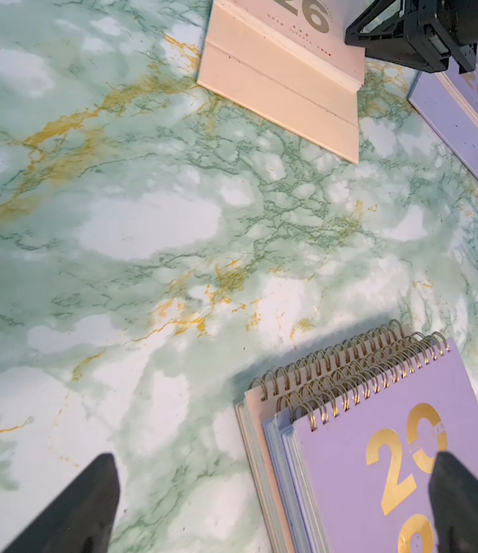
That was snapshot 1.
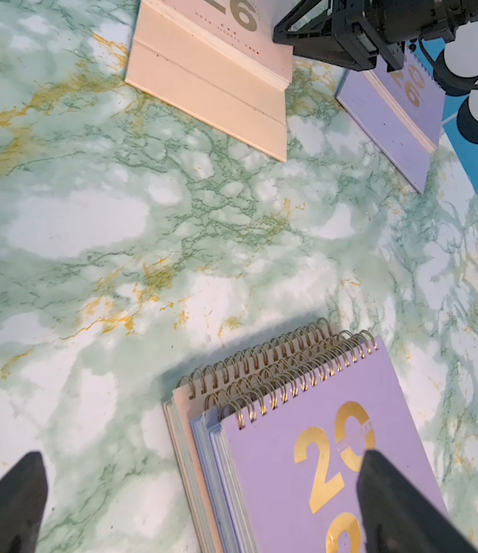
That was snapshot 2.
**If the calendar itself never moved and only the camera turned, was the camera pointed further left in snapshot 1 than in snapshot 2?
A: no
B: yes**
B

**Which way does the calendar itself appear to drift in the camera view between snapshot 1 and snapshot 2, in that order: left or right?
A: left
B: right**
A

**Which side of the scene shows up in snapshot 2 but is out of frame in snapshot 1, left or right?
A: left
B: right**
B

